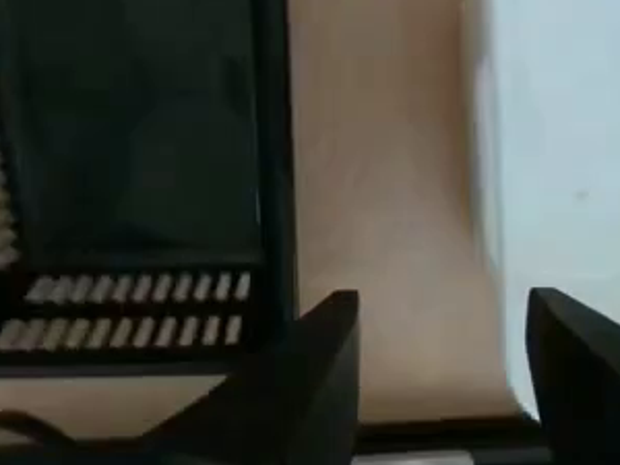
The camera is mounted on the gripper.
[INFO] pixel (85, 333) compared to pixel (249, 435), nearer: pixel (249, 435)
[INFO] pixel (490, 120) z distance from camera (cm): 23
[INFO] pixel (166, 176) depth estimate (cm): 24
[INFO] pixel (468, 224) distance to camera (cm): 24
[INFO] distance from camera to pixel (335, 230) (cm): 24
